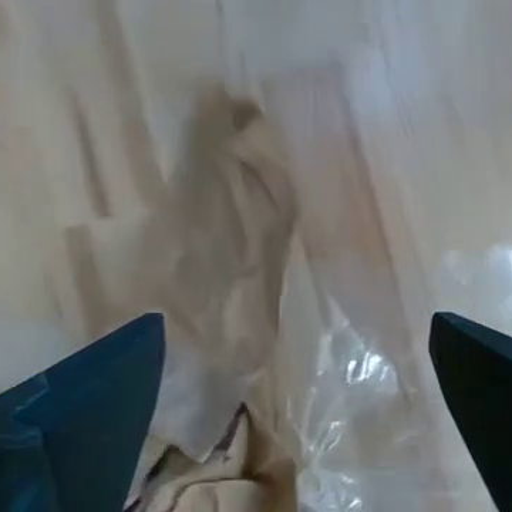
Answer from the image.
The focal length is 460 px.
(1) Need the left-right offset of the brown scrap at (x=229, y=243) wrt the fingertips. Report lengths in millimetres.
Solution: 21 mm to the left
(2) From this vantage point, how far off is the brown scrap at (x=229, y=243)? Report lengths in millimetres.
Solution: 168 mm
